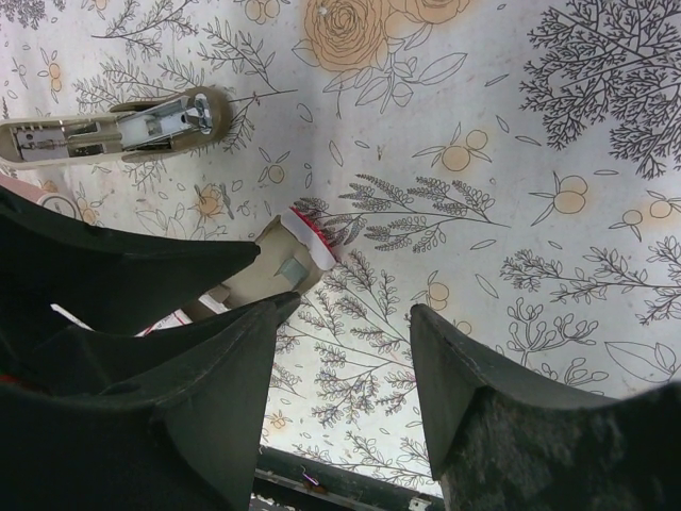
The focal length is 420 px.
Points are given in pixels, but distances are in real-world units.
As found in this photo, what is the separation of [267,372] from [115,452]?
3.26 inches

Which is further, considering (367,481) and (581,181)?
(367,481)

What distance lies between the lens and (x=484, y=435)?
7.0 centimetres

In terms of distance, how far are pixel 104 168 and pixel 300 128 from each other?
143 mm

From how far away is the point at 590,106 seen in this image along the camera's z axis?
153 millimetres

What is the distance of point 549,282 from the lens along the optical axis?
0.172 metres

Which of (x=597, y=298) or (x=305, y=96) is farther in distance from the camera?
(x=305, y=96)

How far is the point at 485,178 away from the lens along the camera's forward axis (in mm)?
173

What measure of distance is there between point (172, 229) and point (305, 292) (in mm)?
94

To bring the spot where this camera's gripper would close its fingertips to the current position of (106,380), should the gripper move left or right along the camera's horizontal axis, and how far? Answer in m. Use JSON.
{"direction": "left", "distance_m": 0.052}

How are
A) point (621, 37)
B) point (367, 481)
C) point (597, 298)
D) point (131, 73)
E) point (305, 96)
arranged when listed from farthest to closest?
point (367, 481) > point (131, 73) > point (305, 96) > point (597, 298) > point (621, 37)

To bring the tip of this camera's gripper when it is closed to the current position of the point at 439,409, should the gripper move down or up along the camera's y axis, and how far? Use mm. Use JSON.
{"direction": "down", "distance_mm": 18}

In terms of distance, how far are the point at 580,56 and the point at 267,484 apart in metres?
0.297

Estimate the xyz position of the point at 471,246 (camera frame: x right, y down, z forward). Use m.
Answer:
(0.056, -0.006, 0.182)

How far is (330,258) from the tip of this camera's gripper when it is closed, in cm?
5.6

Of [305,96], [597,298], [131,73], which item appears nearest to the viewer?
[597,298]

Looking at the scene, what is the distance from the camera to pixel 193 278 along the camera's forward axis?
0.184 m

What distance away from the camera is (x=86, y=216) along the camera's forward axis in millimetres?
277

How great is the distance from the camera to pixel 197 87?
8.04 inches

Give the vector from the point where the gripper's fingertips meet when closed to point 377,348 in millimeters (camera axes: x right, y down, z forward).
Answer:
(17, 26, 63)

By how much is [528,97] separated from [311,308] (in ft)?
0.460

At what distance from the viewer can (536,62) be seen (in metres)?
0.156

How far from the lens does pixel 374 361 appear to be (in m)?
0.215

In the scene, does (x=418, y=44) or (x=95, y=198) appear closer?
(x=418, y=44)

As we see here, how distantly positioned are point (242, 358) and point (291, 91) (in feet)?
0.467

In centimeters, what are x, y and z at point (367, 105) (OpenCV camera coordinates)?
(1.0, -6.9, 18.5)

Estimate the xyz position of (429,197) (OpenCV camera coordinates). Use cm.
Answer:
(3.7, -2.8, 18.4)
